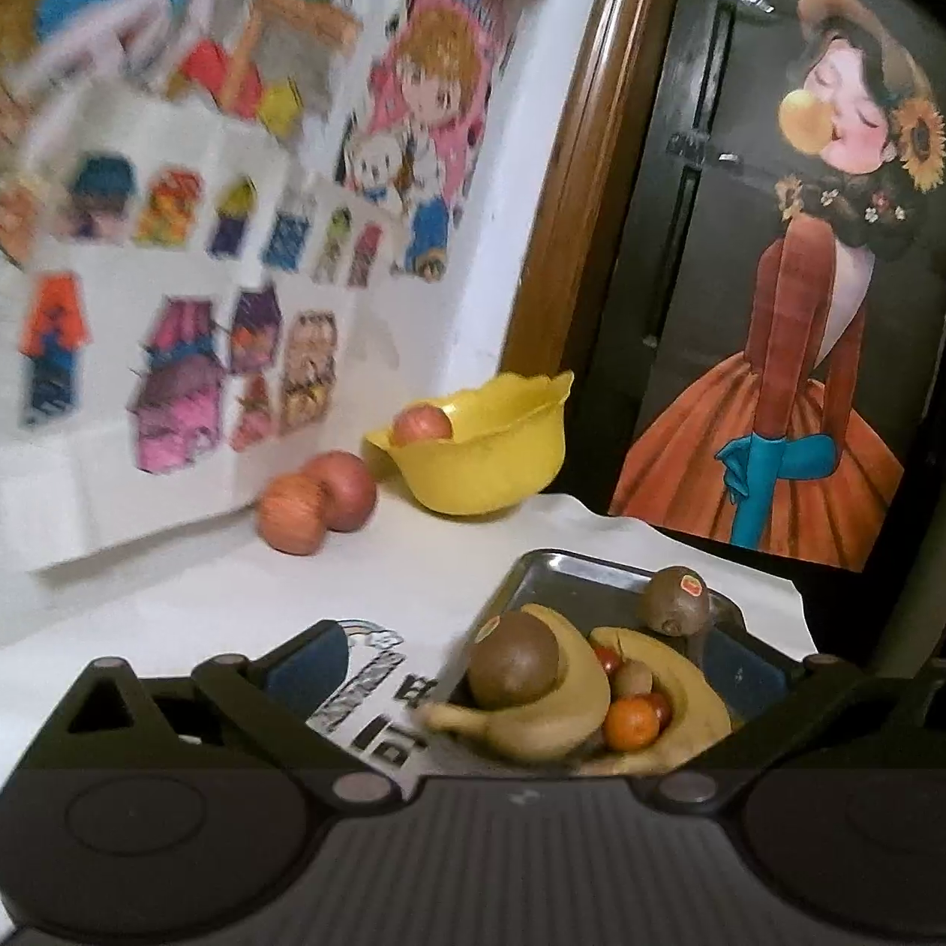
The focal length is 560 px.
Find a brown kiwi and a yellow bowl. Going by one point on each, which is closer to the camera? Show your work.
Brown kiwi: pixel (514, 653), depth ~ 28.8 cm
Yellow bowl: pixel (506, 449), depth ~ 50.1 cm
Compare the depths: 28.8 < 50.1
Answer: brown kiwi
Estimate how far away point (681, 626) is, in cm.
42.0
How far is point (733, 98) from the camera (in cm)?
75.5
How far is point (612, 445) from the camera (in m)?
0.948
